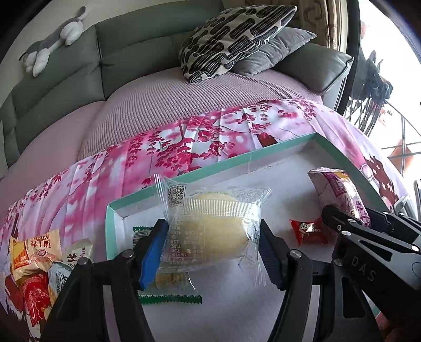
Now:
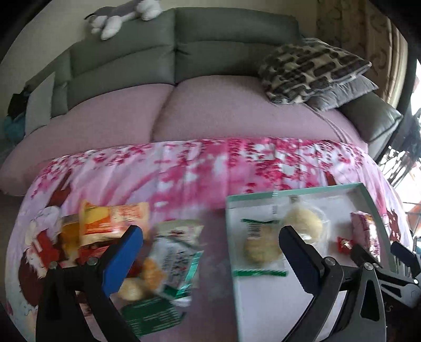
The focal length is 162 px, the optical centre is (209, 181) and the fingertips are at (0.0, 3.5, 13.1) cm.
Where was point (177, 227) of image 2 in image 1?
[73, 250]
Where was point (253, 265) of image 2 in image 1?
[150, 289]
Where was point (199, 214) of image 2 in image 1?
[95, 230]
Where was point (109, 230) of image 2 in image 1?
[26, 262]
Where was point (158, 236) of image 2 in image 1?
[52, 262]
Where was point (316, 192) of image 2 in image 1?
[243, 162]
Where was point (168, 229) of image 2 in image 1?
[68, 254]
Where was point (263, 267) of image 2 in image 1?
[164, 291]
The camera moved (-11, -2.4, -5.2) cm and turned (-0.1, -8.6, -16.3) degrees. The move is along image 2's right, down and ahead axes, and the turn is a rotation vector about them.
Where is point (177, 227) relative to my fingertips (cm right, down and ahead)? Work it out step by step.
Match in image 1: (73, 250)
Lens distortion: too large to triangulate
Depth ≈ 19.5 cm
Right of the camera ≈ -4.0 cm
Down from the camera ≈ 5.8 cm
Offset = (right, down, depth) - fingertips = (-4.0, 5.8, 19.5) - (0.0, 3.5, 13.1) = (-4.0, 2.3, 6.4) cm
Is that point where the fingertips would close? no
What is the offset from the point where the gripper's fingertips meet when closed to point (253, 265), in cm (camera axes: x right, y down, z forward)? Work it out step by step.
Match in image 1: (150, 289)
Lens distortion: too large to triangulate
Depth ≈ 16.6 cm
Right of the camera ≈ 5.1 cm
Down from the camera ≈ 9.8 cm
Offset = (right, down, depth) - fingertips = (5.1, 9.8, 16.6) - (0.0, 3.5, 13.1) = (5.1, 6.3, 3.5) cm
Is that point where the fingertips would close? no
